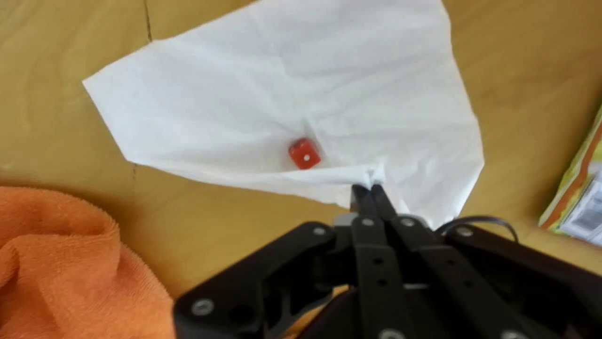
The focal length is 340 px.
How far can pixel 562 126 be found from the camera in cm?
25.4

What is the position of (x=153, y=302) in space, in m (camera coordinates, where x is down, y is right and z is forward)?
(0.084, -0.096, 0.221)

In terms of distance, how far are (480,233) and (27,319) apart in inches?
9.15

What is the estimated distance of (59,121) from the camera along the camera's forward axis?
0.207 m

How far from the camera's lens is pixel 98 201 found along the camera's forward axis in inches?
8.82

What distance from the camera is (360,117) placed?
21.9 cm

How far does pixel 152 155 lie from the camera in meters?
0.214

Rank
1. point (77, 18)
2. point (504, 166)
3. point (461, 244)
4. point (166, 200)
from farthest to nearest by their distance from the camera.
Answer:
point (504, 166) → point (166, 200) → point (77, 18) → point (461, 244)

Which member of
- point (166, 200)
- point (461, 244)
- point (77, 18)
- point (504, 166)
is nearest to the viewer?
point (461, 244)

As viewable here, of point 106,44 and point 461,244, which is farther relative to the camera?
point 106,44

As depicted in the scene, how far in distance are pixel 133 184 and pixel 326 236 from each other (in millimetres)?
160

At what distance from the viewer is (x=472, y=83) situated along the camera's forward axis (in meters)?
0.235

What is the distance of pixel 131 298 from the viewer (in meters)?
0.212

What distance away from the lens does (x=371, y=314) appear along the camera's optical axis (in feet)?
0.244

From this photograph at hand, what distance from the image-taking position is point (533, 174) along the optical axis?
0.864ft

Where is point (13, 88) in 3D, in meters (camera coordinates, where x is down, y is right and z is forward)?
(-0.047, -0.166, 0.198)

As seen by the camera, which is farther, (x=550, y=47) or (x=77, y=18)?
(x=550, y=47)

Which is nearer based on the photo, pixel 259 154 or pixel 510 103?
pixel 259 154

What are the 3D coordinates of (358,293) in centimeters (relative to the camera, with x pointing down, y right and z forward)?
(3.0, 1.3, 8.4)

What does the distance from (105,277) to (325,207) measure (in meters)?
0.146

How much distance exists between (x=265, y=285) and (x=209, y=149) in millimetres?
138

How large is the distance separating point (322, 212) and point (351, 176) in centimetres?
8.2

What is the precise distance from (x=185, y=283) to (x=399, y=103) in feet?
0.636
